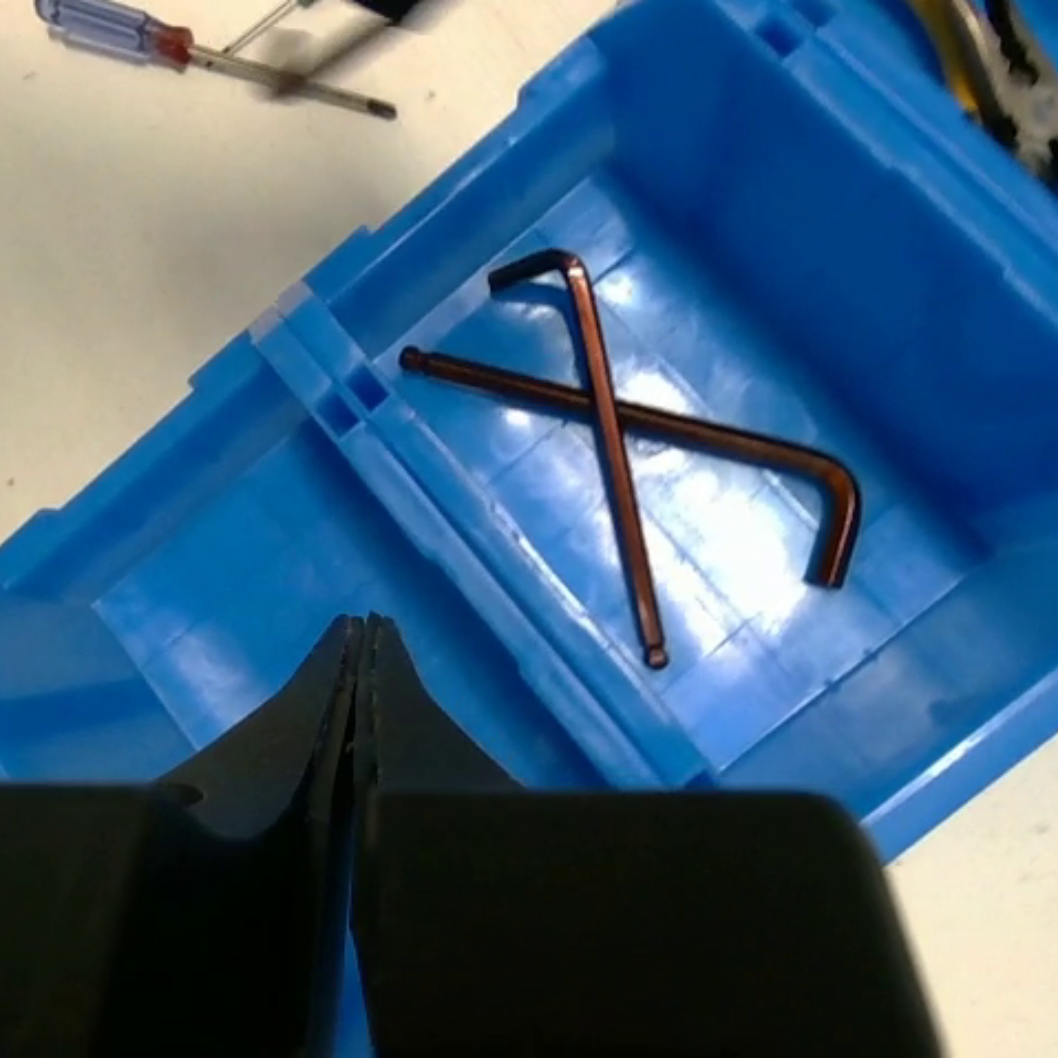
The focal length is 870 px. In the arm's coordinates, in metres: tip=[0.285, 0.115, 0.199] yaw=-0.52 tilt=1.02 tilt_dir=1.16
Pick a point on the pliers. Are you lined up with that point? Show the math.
Pliers: pixel (999, 71)
Where the gripper would land if lowered straight down: (467, 646)
Error right in the image ≈ 0.186 m
Error up in the image ≈ 0.195 m
Image right, in the arm's axes = (cos(yaw), sin(yaw)) = (cos(-0.52), sin(-0.52)) = (0.868, -0.497)
Image up, in the arm's axes = (-sin(yaw), cos(yaw)) = (0.497, 0.868)
Move = error right × image right + error up × image up = 0.186 × (0.868, -0.497) + 0.195 × (0.497, 0.868) = (0.258, 0.077) m
New position = tip + move = (0.285, 0.115) + (0.258, 0.077) = (0.543, 0.192) m
Distance to move = √(0.258² + 0.077²) = 0.269 m
Lined up (within 0.02 m)? 0.269 ≥ 0.02, so no
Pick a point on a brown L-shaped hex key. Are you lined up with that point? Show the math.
Brown L-shaped hex key: pixel (703, 436)
Where the gripper would land if lowered straight down: (467, 646)
Error right in the image ≈ 0.088 m
Error up in the image ≈ 0.077 m
Image right, in the arm's axes = (cos(yaw), sin(yaw)) = (cos(-0.52), sin(-0.52)) = (0.868, -0.497)
Image up, in the arm's axes = (-sin(yaw), cos(yaw)) = (0.497, 0.868)
Move = error right × image right + error up × image up = 0.088 × (0.868, -0.497) + 0.077 × (0.497, 0.868) = (0.115, 0.023) m
New position = tip + move = (0.285, 0.115) + (0.115, 0.023) = (0.400, 0.138) m
Distance to move = √(0.115² + 0.023²) = 0.117 m
Lined up (within 0.02 m)? 0.117 ≥ 0.02, so no
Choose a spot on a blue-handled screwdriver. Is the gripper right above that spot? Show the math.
Blue-handled screwdriver: pixel (109, 34)
Where the gripper would land if lowered straight down: (467, 646)
Error right in the image ≈ -0.157 m
Error up in the image ≈ 0.268 m
Image right, in the arm's axes = (cos(yaw), sin(yaw)) = (cos(-0.52), sin(-0.52)) = (0.868, -0.497)
Image up, in the arm's axes = (-sin(yaw), cos(yaw)) = (0.497, 0.868)
Move = error right × image right + error up × image up = -0.157 × (0.868, -0.497) + 0.268 × (0.497, 0.868) = (-0.003, 0.311) m
New position = tip + move = (0.285, 0.115) + (-0.003, 0.311) = (0.282, 0.426) m
Distance to move = √((-0.003)² + 0.311²) = 0.311 m
Lined up (within 0.02 m)? 0.311 ≥ 0.02, so no
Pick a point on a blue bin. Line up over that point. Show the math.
Blue bin: pixel (827, 266)
Where the gripper would land if lowered straight down: (467, 646)
Error right in the image ≈ 0.118 m
Error up in the image ≈ 0.117 m
Image right, in the arm's axes = (cos(yaw), sin(yaw)) = (cos(-0.52), sin(-0.52)) = (0.868, -0.497)
Image up, in the arm's axes = (-sin(yaw), cos(yaw)) = (0.497, 0.868)
Move = error right × image right + error up × image up = 0.118 × (0.868, -0.497) + 0.117 × (0.497, 0.868) = (0.161, 0.043) m
New position = tip + move = (0.285, 0.115) + (0.161, 0.043) = (0.446, 0.158) m
Distance to move = √(0.161² + 0.043²) = 0.167 m
Already lined up (within 0.02 m)? 0.167 ≥ 0.02, so no
